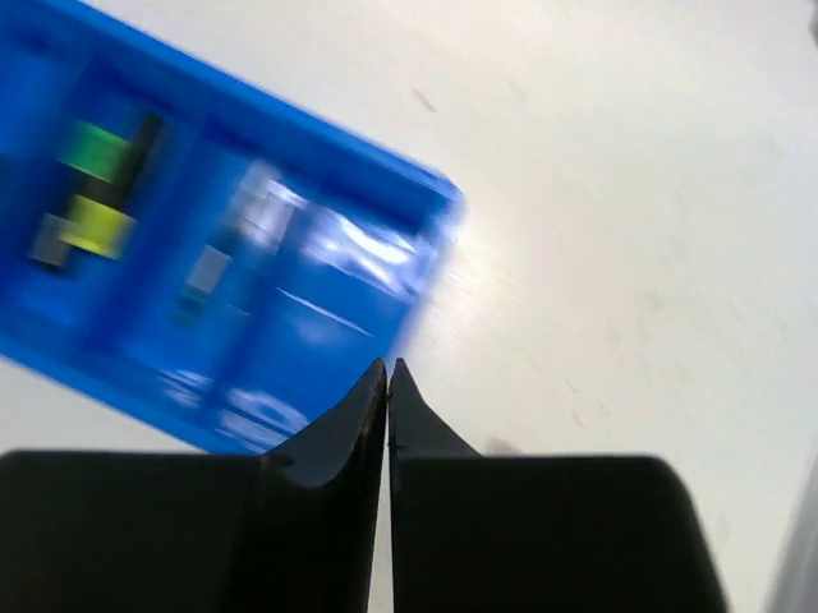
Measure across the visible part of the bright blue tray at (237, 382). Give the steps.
Physical size ≈ 19.8 cm
Edges: (92, 397), (242, 83)
Size in pixels = √((242 − 92)² + (397 − 83)²) = 348 px
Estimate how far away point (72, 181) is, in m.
0.338
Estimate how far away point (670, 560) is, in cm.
2.9
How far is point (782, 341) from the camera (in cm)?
39.0
